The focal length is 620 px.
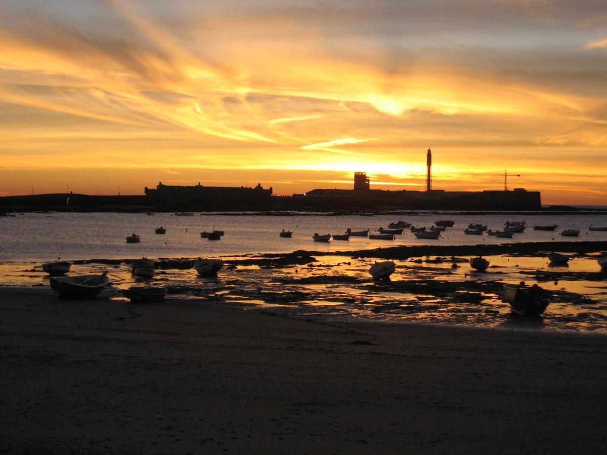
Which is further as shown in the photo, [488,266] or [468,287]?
[488,266]

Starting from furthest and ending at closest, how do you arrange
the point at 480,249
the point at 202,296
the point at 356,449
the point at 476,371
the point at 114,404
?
the point at 480,249
the point at 202,296
the point at 476,371
the point at 114,404
the point at 356,449

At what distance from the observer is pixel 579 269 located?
39594 millimetres

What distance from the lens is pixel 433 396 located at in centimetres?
1145

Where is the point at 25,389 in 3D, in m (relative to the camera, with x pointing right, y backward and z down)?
(-5.07, -11.30, 2.94)

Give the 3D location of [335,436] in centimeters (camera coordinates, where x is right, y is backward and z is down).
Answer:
(48, -937, 315)

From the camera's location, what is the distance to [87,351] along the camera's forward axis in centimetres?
1467

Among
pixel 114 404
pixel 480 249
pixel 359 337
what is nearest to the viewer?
pixel 114 404

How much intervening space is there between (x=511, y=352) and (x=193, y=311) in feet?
35.7

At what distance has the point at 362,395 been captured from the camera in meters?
11.5

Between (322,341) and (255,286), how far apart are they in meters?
13.1

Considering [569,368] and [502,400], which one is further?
[569,368]

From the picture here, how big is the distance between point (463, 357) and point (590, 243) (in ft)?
187

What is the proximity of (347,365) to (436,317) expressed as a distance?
8212 mm

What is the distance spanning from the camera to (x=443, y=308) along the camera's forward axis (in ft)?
76.6

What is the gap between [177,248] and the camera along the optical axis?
59.1 metres

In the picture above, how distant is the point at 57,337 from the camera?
16.3 m

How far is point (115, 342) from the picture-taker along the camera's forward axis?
15883 millimetres

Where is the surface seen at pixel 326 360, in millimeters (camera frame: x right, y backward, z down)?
(516, -14250, 3057)

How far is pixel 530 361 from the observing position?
14508 millimetres

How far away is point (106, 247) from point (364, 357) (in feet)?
159

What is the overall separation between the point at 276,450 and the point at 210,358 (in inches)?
230
